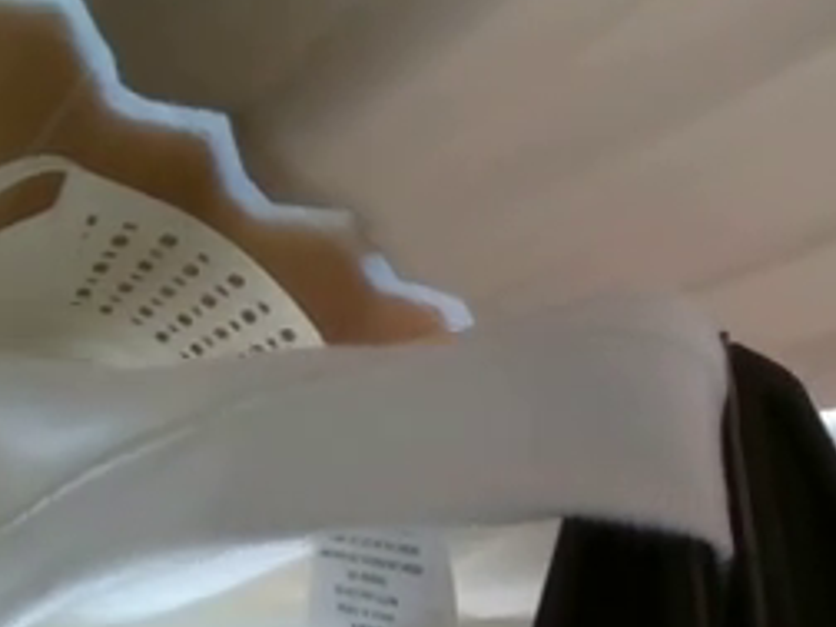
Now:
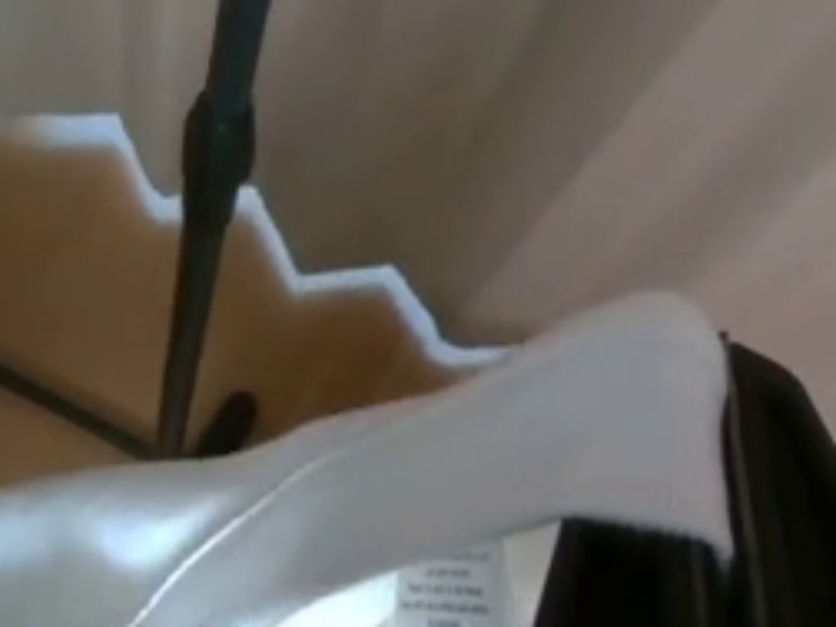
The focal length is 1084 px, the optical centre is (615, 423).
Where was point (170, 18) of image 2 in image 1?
out of view
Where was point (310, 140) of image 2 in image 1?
out of view
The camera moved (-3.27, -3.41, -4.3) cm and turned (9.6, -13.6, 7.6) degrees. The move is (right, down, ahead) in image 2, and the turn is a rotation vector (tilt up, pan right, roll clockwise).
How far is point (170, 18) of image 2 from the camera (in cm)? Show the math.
In image 1: out of view, so can't triangulate
Depth by eye ≈ 105.0 cm
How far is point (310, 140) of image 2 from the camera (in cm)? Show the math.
In image 1: out of view, so can't triangulate
Depth by eye ≈ 117.1 cm
